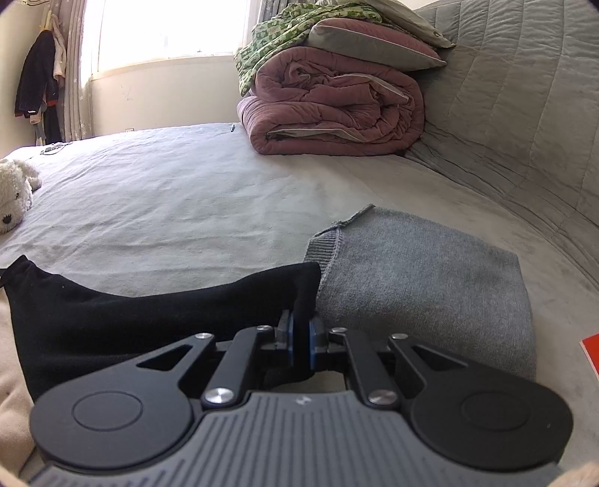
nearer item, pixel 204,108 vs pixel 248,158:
pixel 248,158
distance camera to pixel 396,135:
72.5 centimetres
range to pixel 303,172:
54.2 centimetres
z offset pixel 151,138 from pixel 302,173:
34.1 centimetres
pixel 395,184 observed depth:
50.7 centimetres
